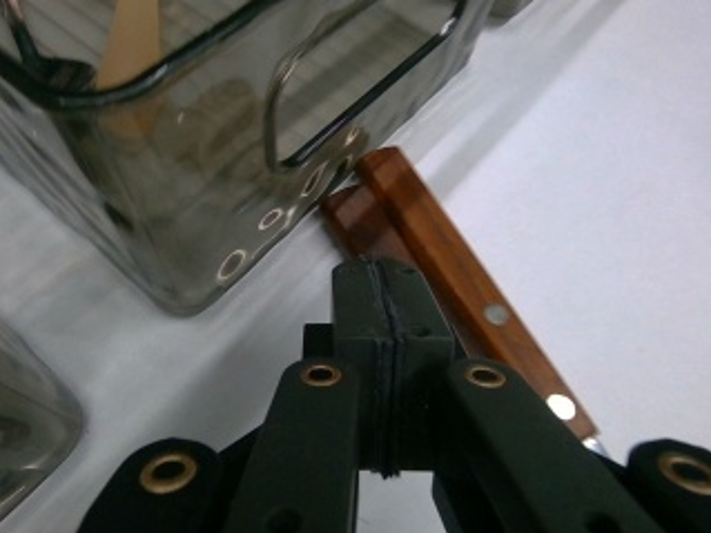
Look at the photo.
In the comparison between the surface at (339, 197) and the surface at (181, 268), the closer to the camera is the surface at (181, 268).
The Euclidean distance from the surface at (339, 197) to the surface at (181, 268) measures 5.3 centimeters.
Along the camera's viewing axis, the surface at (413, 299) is 8.8 centimeters out.
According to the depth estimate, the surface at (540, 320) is 14.4 centimeters from the camera.
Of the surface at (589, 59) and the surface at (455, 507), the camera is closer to the surface at (455, 507).
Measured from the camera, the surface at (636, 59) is 20.7 centimeters away.
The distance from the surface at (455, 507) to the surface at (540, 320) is 8.6 centimeters.
